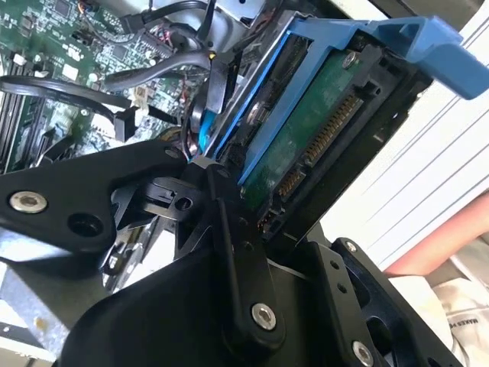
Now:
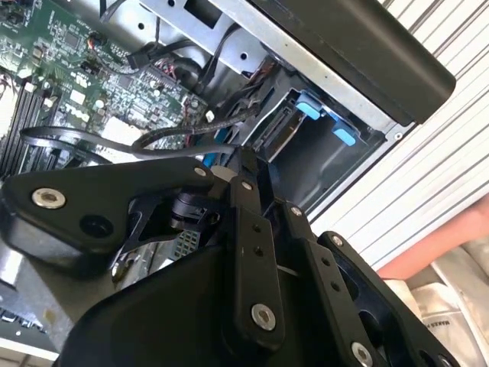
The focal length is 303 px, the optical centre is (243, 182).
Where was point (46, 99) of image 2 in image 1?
[36, 72]
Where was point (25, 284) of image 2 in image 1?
on the gripper
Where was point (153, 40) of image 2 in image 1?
[147, 7]
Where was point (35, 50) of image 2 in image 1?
[24, 21]
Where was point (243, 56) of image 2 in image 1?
[241, 0]
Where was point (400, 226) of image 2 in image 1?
[418, 211]
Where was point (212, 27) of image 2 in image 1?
out of view
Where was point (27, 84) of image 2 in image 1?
[16, 56]
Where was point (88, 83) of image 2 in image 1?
[80, 56]
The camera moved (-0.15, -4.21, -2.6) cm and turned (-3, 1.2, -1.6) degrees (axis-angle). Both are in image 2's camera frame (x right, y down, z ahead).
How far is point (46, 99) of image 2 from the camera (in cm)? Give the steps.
Same point in image 1: (36, 72)
Lens distortion: small
Corrected for the turn = (36, 72) rotated by (3, -1.2, 1.6) degrees = (25, 46)
Shift in y = 46 - 99 = -53 px
Pixels from centre = 46 - 182 = -136 px
Depth = (focal length × move down - pixels from centre × move ahead) / shift = (303 × (-4.21) - (-136) × (-2.6)) / (-53) = (-1275.63 - 353.6) / (-53) = -1629.23 / (-53) = 30.7 cm
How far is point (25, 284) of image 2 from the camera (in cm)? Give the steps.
Same point in image 1: it moves with the camera, so can't triangulate
Estimated depth ≈ 6.4 cm
